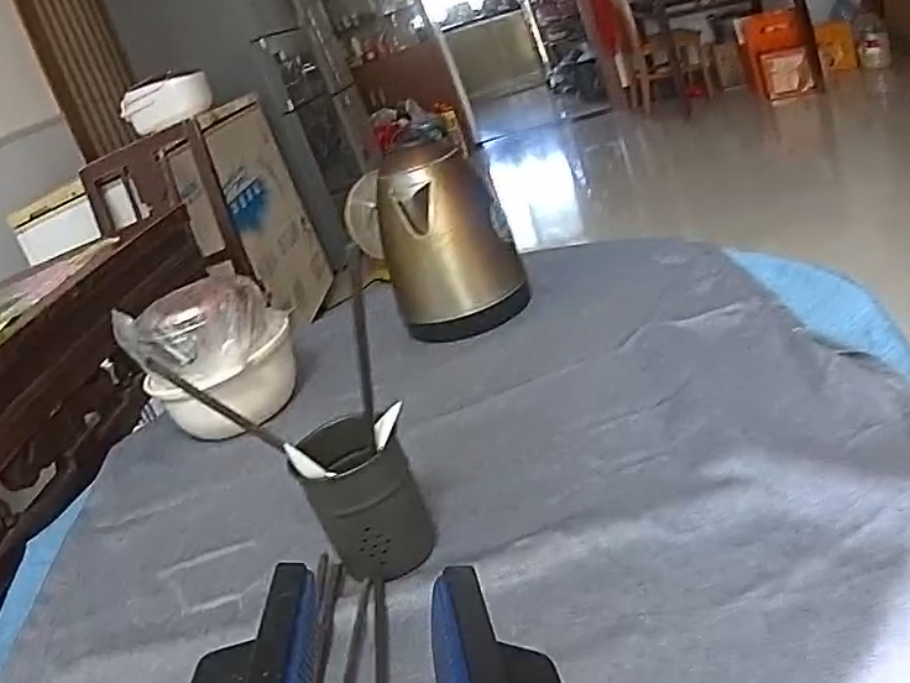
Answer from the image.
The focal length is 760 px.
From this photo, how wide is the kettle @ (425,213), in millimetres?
Around 145 mm

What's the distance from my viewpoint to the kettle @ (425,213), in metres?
Around 0.800 m

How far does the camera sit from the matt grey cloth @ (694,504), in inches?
Around 18.7 in

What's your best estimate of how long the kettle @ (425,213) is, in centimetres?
Around 22.6 cm

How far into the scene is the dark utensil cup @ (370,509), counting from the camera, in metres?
Around 0.512 m

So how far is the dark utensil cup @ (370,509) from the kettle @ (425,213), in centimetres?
Around 39.8 cm

